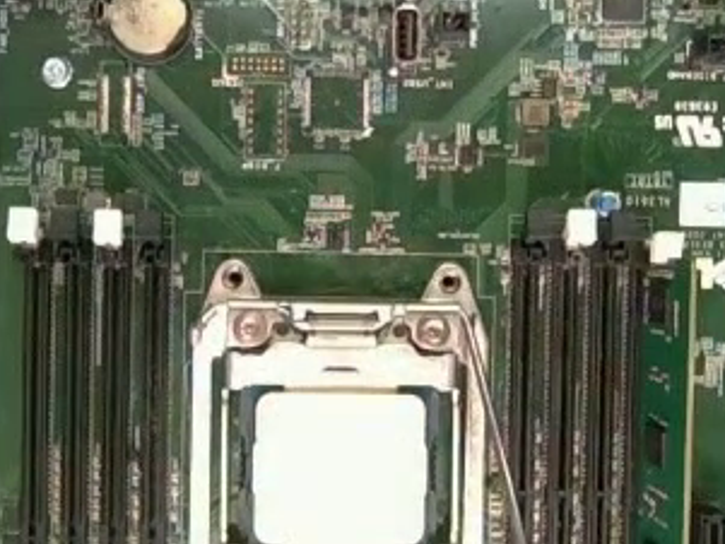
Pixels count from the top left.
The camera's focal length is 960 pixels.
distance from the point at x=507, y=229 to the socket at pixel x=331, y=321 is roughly 5.2 cm
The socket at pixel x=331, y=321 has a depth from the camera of 24.3 cm.
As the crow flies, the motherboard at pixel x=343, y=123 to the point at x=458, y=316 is 5.8 cm.
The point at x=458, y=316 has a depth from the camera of 24.7 cm.
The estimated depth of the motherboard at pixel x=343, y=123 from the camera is 24.8 cm.
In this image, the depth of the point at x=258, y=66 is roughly 24.6 cm.
